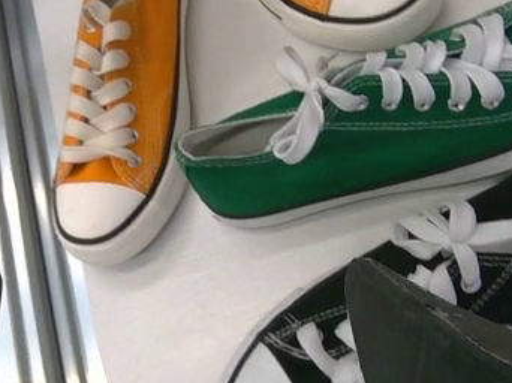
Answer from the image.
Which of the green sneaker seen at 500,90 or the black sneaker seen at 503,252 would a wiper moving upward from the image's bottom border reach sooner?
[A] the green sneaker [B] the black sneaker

B

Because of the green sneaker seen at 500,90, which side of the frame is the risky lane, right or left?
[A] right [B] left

A

